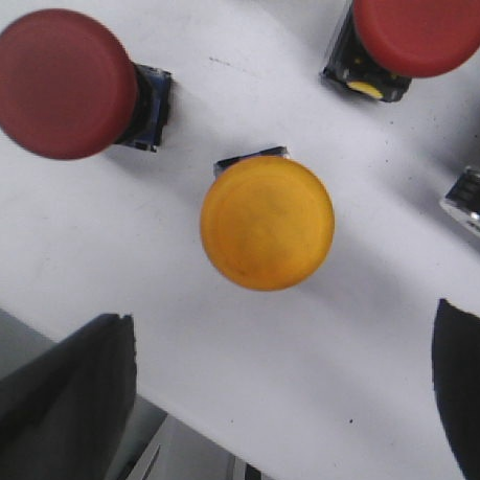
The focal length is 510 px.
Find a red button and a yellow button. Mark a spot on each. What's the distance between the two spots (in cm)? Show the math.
Red button: pixel (60, 75), depth ≈ 13.3 cm
Yellow button: pixel (267, 213), depth ≈ 14.2 cm
Offset across the image ≈ 6.3 cm
Depth offset = 14.2 - 13.3 = 0.9 cm
Straight-line distance = sqrt(offset across the image^2 + depth offset^2) = sqrt(6.3^2 + 0.9^2) = 6.4 cm
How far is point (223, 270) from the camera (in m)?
0.14
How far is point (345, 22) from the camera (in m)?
0.18
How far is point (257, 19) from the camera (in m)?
0.21
